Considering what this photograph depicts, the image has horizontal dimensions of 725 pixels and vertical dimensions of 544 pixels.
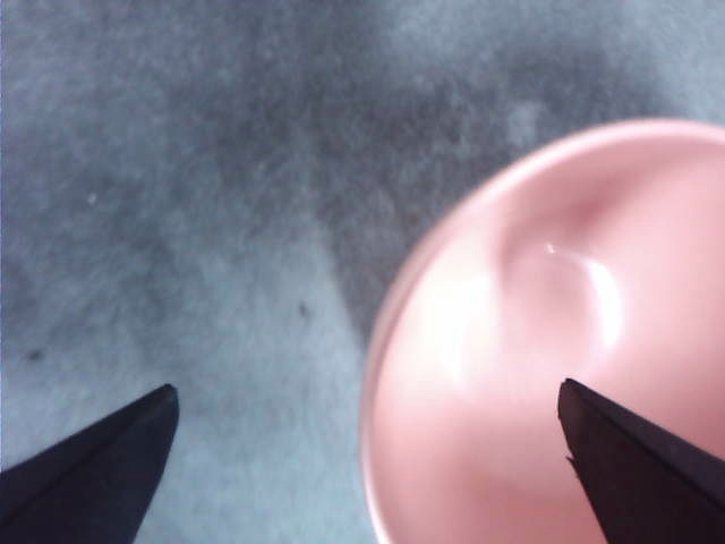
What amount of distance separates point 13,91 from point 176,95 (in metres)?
0.042

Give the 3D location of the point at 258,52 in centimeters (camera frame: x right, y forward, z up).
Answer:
(-3.1, 14.5, 6.2)

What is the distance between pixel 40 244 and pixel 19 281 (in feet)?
0.040

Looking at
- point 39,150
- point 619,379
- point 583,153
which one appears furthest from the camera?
point 619,379

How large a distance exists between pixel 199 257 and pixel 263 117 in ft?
0.146

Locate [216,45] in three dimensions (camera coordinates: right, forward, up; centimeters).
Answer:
(-4.3, 14.3, 6.3)

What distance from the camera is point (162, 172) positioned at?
0.478ft

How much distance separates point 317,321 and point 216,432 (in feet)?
0.152

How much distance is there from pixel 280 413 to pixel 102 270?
0.220 ft

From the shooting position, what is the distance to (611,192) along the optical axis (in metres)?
0.137

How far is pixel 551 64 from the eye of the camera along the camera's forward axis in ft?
0.513

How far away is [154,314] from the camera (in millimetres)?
151

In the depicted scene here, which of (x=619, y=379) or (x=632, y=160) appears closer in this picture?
(x=632, y=160)

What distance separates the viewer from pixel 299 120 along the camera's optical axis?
149mm

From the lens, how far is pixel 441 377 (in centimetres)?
15.9

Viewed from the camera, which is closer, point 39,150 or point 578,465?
point 578,465

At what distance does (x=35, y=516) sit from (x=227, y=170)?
0.097m

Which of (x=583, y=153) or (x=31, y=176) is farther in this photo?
(x=31, y=176)

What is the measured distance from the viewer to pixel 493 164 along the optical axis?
0.159m

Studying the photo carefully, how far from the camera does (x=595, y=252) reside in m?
0.158

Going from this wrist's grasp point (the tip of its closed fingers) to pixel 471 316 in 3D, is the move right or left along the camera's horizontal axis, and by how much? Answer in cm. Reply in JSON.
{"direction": "right", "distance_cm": 3.1}

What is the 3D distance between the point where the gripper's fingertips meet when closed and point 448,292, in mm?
47

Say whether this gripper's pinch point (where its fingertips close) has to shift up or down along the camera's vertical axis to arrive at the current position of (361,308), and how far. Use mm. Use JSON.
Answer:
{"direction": "up", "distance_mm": 18}

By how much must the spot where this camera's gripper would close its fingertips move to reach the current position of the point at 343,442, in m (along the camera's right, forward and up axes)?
(-0.010, 0.043, -0.025)

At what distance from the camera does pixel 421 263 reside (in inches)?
3.79

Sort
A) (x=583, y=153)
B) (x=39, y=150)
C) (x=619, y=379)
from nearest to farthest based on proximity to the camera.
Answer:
(x=583, y=153) → (x=39, y=150) → (x=619, y=379)

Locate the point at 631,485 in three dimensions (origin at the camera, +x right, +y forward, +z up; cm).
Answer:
(4.7, 9.3, -3.8)
